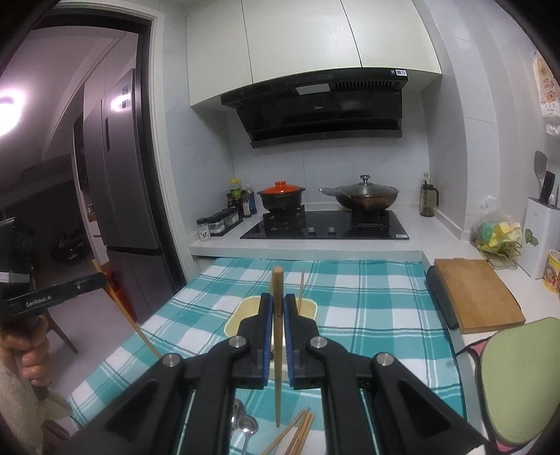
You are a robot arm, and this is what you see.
In the real scene, the teal checked cloth at (368, 315) and pixel (264, 200) are separated by 76.3 cm, point to point.
In this image, the depth of the teal checked cloth at (368, 315) is roughly 50.0 cm.
The distance between the lens and pixel (335, 110) is 90.8 cm.
